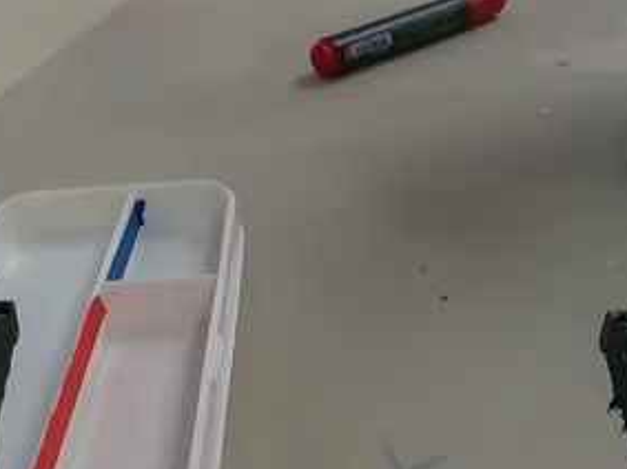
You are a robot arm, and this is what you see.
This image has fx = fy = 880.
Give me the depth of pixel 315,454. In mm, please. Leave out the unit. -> 217
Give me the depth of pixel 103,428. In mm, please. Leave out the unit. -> 223
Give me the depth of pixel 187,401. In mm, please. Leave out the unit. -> 232
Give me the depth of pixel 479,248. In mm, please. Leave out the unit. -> 296
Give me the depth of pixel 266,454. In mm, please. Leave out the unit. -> 217
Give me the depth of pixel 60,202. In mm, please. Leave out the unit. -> 307
